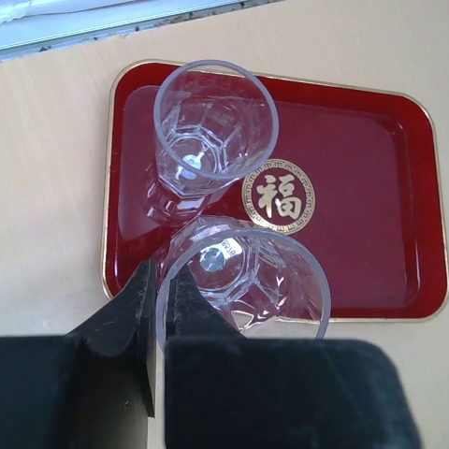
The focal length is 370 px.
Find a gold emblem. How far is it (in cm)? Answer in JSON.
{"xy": [278, 194], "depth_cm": 25.8}
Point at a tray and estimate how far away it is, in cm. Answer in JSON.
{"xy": [355, 150], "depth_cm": 27.5}
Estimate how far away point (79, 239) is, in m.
0.229
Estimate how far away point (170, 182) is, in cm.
23.1
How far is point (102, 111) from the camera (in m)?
0.246
